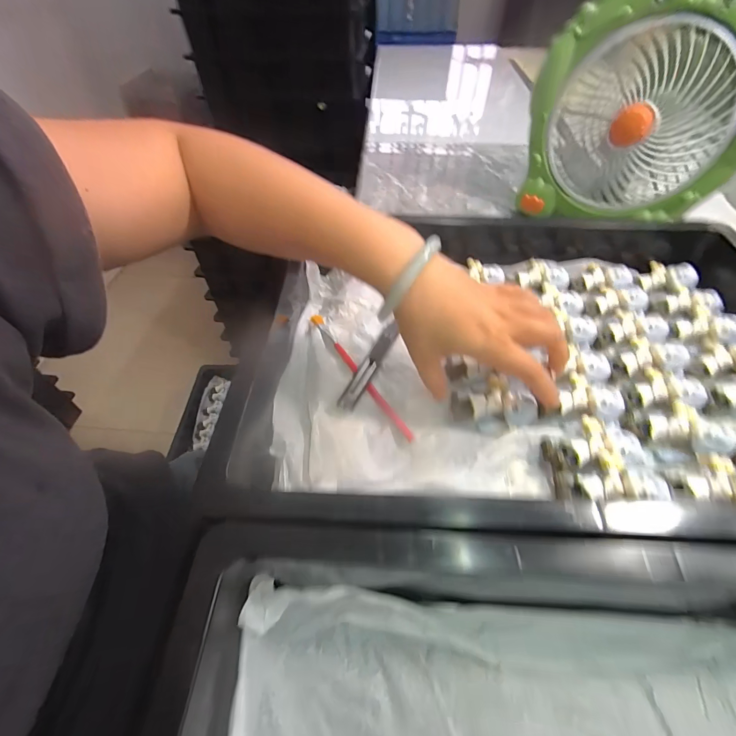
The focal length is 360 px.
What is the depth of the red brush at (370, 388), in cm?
32.2
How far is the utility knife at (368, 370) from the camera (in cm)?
31.9
